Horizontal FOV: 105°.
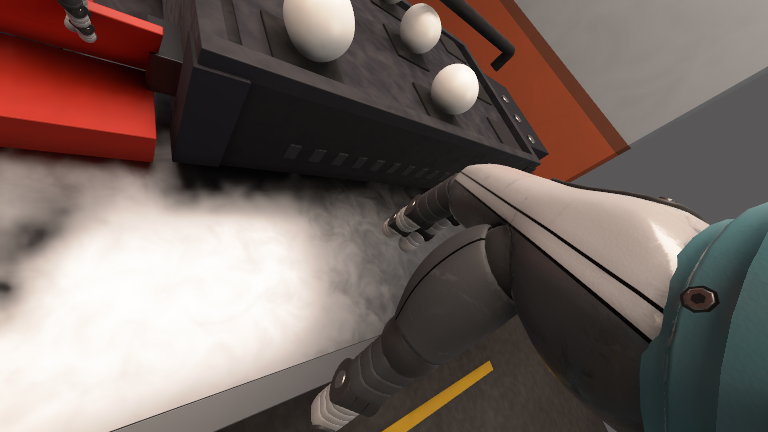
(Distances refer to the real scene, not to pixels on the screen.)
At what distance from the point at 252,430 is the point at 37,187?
3.541 feet

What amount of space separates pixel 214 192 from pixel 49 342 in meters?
0.27

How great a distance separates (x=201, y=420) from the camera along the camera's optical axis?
341 mm

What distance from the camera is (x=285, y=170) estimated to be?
24.49 inches

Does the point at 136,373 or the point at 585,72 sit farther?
the point at 585,72

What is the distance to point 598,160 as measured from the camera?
1.98 m

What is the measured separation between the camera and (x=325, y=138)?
0.57 m

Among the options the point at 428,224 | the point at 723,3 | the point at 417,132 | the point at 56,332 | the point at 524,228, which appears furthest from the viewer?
the point at 723,3

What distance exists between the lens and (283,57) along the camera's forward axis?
18.22 inches

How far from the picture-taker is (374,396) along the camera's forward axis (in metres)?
0.11

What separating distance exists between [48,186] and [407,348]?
1.747 ft

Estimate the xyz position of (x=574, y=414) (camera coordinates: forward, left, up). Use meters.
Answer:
(2.324, -1.507, -1.571)

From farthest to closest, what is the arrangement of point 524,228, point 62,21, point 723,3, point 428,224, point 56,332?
point 723,3 > point 62,21 > point 56,332 > point 428,224 > point 524,228

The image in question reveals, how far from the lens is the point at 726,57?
5.156 ft

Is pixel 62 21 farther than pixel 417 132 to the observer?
No

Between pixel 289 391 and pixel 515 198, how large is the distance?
0.44m

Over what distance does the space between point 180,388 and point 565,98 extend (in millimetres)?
2593

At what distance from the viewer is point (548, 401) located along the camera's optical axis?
2.21m

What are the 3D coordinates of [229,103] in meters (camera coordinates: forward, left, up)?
(0.429, 0.225, 0.164)

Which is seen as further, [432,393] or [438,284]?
[432,393]

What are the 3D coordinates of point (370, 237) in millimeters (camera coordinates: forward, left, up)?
(688, 32, -50)

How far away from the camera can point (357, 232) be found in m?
0.67

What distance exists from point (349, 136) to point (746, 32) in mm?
2299
